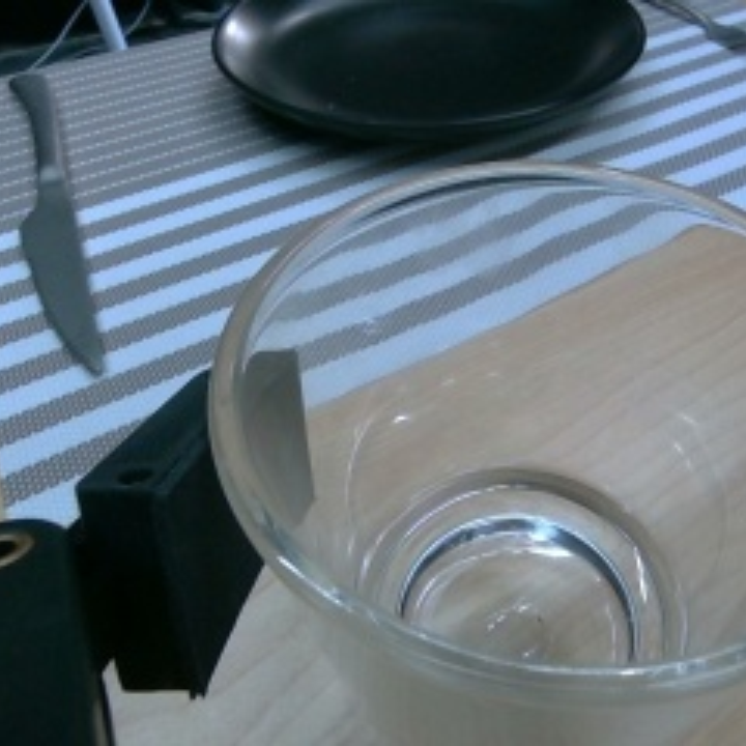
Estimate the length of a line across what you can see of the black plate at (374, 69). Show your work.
Physical size: about 18.5 cm
Edge pixels: (222, 69), (626, 69)
Size in pixels = 626 - 222 = 404 px
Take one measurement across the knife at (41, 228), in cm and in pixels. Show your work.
Physical size: about 2.2 cm
Edge pixels: (18, 233), (76, 221)
Size in pixels = sqrt((76 - 18)^2 + (233 - 221)^2) = 59 px
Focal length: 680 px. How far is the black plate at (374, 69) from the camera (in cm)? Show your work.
Distance = focal length * physical size / size in pixels = 680 * 18.5 / 404 = 31.1 cm
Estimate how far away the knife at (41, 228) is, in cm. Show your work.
Distance = focal length * physical size / size in pixels = 680 * 2.2 / 59 = 25.4 cm
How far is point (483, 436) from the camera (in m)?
0.149
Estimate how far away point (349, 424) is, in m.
0.121
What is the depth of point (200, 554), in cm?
7.2
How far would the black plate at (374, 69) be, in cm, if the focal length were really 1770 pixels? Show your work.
Distance = focal length * physical size / size in pixels = 1770 * 18.5 / 404 = 81.1 cm
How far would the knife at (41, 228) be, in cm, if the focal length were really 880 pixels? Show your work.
Distance = focal length * physical size / size in pixels = 880 * 2.2 / 59 = 32.8 cm
